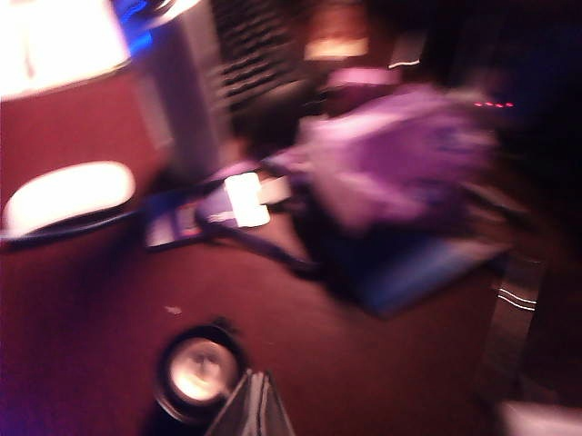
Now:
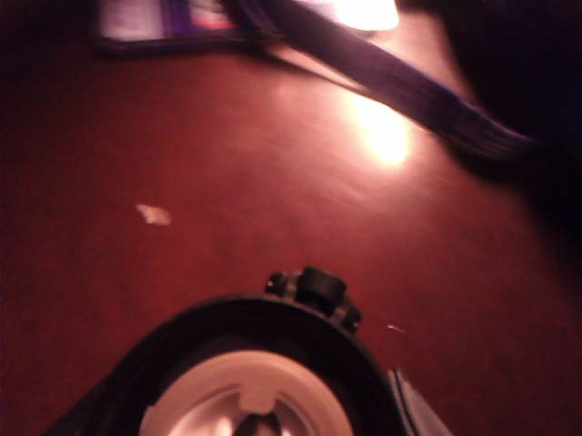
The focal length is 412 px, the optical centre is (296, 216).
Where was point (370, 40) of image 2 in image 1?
[253, 230]
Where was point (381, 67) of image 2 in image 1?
[259, 239]
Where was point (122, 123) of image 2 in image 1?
[159, 277]
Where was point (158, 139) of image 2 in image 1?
[173, 281]
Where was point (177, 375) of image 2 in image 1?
[183, 349]
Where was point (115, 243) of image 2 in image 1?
[159, 323]
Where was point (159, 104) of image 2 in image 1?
[172, 267]
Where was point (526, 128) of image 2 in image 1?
[318, 255]
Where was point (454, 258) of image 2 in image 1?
[290, 311]
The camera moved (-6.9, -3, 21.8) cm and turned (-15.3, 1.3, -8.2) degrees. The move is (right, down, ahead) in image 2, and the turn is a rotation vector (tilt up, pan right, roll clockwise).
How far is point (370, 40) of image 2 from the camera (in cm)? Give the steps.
In image 1: (253, 230)
Lens distortion: small
With the camera's turn undone = (253, 230) rotated by (15.3, -1.3, 8.2) degrees = (249, 111)
Shift in x = 249 − 370 = -121 px
Pixels from centre = 249 − 296 = -47 px
Depth = (focal length × move right − pixels from centre × move ahead) ÷ shift = (412 × (-6.9) − (-47) × 21.8) ÷ (-121) = (-2842.8 − (-1024.6)) ÷ (-121) = -1818.2 ÷ (-121) = 15.0 cm
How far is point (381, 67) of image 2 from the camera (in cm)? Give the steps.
In image 1: (259, 239)
Lens distortion: small
With the camera's turn undone = (259, 239) rotated by (15.3, -1.3, 8.2) degrees = (254, 122)
Shift in x = 254 − 381 = -127 px
Pixels from centre = 254 − 296 = -42 px
Depth = (focal length × move right − pixels from centre × move ahead) ÷ shift = (412 × (-6.9) − (-42) × 21.8) ÷ (-127) = (-2842.8 − (-915.6)) ÷ (-127) = -1927.2 ÷ (-127) = 15.2 cm
